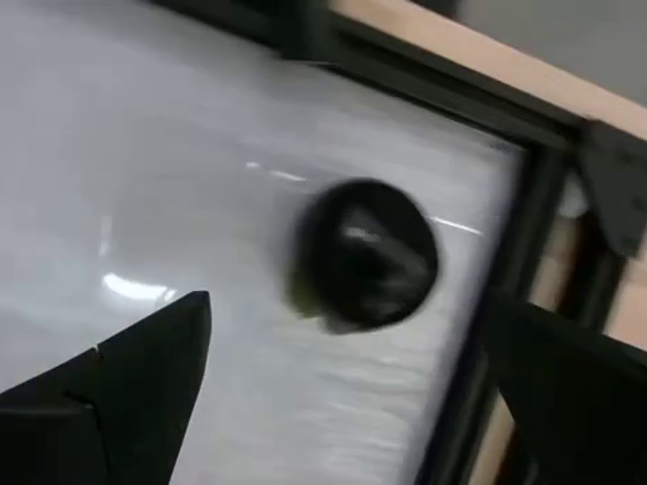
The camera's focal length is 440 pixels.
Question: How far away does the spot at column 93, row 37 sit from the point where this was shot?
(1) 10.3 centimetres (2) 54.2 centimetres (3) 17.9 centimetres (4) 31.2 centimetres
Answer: 3

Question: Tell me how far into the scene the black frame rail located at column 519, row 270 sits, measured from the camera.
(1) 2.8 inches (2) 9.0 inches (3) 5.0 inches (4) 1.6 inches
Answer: 2

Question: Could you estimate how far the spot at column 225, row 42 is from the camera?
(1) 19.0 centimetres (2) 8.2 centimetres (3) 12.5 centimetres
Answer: 1

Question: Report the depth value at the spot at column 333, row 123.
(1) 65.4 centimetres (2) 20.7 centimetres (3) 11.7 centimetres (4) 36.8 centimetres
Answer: 2

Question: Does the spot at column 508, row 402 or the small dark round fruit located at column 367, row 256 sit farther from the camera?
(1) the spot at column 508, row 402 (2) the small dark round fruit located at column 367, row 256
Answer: 2

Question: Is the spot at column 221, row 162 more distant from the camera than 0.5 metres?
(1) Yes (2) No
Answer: 2

